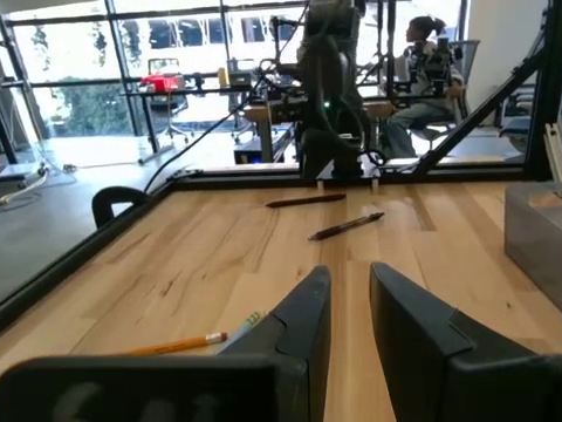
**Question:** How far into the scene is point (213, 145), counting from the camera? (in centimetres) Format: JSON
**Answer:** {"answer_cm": 364.5}

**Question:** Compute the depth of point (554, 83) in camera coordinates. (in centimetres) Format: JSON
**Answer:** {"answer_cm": 65.3}

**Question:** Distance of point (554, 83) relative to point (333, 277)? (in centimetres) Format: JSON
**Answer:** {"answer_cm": 57.8}

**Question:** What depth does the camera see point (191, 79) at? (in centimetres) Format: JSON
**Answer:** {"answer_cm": 371.8}

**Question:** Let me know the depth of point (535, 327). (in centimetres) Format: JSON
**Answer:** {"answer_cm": 33.1}

